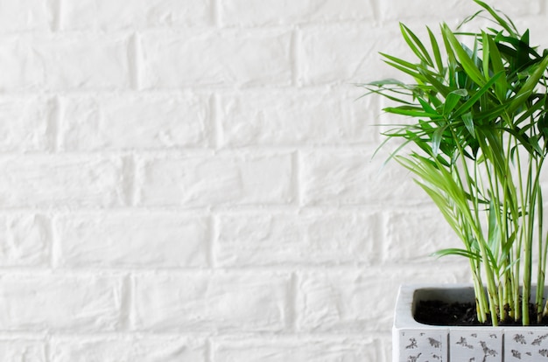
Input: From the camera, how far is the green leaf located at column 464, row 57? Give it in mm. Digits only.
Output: 966
